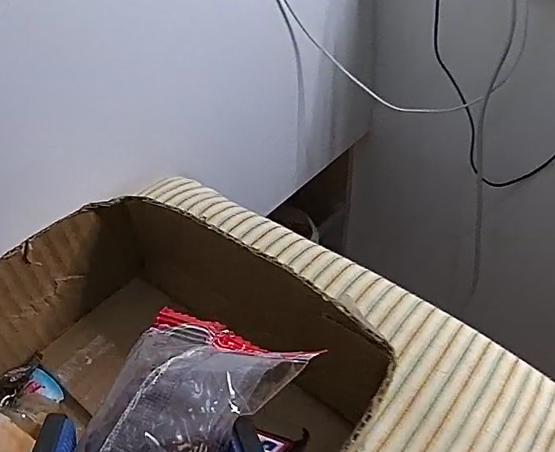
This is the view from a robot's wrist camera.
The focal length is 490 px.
From where this photo was taken, how far away is the surface at (x=254, y=270)? [centimetres] Answer: 20.9
depth from camera for the surface at (x=151, y=394)
[centimetres] Answer: 10.1
Give the depth of the surface at (x=411, y=451) relative to the camera. [centimetres] Answer: 20.2
From where the camera is, is the surface at (x=152, y=242) the more distant one compared to the surface at (x=431, y=445)? Answer: yes
Please tell me the depth of the surface at (x=508, y=448) as seen from the camera. [centimetres] Answer: 20.0
I need to know: is the surface at (x=58, y=384) over 10cm from the camera? Answer: yes
Calculate the distance from the surface at (x=58, y=384) to the surface at (x=151, y=394). [centimetres] Answer: 13.7
